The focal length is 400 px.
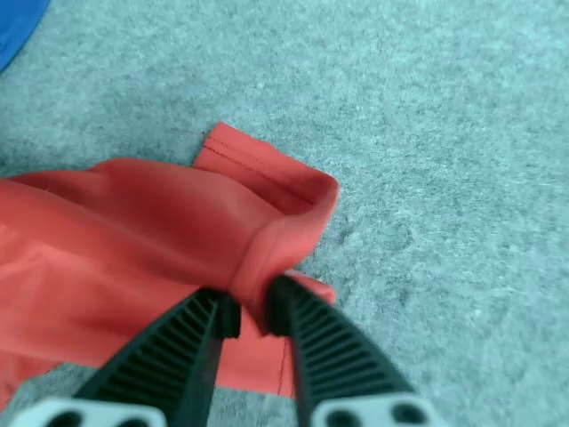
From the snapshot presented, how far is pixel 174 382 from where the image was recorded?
0.08 metres

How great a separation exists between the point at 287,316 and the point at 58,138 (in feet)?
0.67

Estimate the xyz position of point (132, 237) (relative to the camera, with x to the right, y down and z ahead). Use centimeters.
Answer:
(-5.6, 1.1, 15.6)

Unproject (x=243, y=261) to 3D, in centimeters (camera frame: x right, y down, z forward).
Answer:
(-1.2, 1.8, 14.0)

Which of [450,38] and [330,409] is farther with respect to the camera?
[450,38]

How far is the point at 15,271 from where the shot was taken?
159 millimetres

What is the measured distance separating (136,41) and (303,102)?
114 millimetres

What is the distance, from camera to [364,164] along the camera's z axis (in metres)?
0.25

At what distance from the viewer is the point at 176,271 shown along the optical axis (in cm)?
14.8

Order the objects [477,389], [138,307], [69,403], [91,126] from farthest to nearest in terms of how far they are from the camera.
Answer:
[91,126], [477,389], [138,307], [69,403]

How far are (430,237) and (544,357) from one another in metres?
0.08

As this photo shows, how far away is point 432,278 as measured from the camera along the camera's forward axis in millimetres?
222

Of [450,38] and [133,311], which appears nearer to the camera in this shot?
[133,311]

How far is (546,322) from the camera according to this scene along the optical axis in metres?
0.21

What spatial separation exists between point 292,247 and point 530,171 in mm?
171

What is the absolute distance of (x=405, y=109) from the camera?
0.858 ft

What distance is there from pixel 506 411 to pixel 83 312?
0.20 meters

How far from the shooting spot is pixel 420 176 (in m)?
0.24

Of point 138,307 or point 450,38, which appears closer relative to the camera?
point 138,307

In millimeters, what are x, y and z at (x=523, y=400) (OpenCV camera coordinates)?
(120, 93, 197)

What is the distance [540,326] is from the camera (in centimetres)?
20.7

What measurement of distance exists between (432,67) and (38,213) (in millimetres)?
245

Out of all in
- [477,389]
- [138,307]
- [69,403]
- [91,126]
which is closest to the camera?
[69,403]
